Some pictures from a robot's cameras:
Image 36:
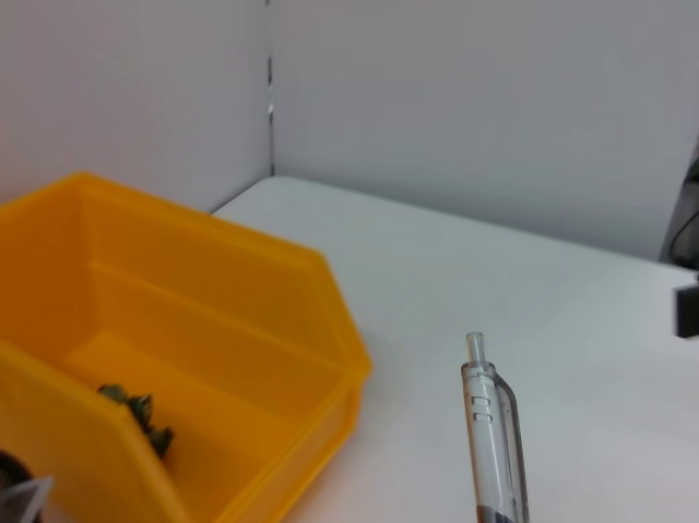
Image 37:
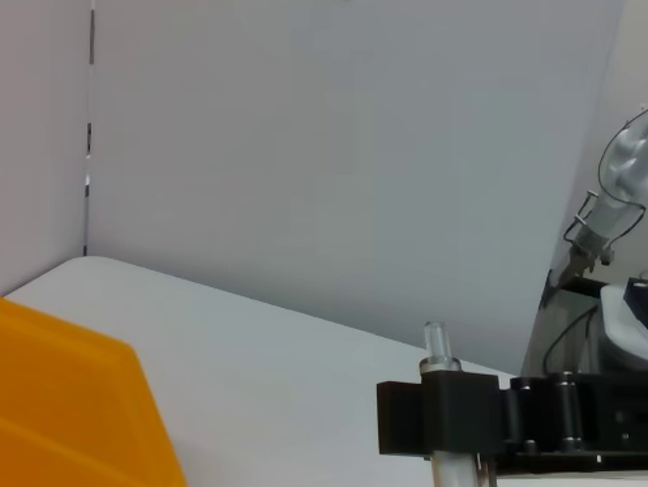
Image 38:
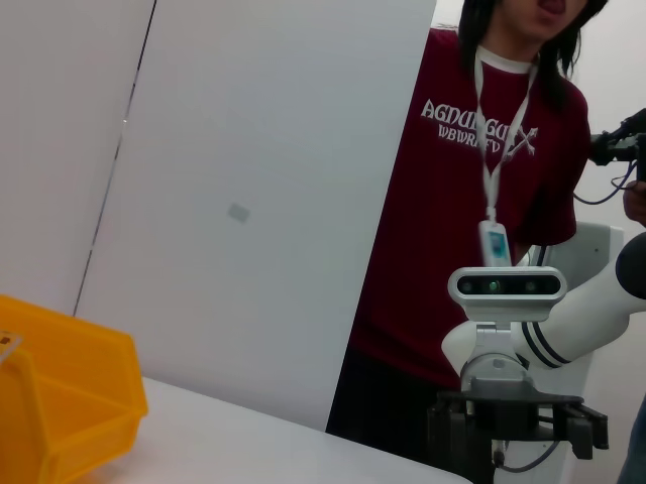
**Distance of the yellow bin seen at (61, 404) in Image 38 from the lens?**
I'd say 55.8 centimetres.

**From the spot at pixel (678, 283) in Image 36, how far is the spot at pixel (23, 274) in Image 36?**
roughly 46.7 centimetres

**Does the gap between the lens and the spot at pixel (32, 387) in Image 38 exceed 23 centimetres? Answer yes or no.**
Yes

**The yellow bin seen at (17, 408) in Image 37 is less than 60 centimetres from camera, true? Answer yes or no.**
Yes

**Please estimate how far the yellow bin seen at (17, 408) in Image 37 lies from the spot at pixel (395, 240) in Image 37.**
approx 35.7 centimetres

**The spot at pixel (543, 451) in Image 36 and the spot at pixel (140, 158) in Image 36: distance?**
About 36.0 centimetres apart.

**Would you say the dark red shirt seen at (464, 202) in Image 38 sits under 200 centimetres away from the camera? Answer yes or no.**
Yes

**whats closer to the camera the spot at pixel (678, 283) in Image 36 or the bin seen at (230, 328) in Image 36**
The bin seen at (230, 328) in Image 36 is closest.

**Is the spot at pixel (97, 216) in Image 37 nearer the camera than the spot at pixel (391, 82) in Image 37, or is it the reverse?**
The spot at pixel (391, 82) in Image 37 is nearer the lens.

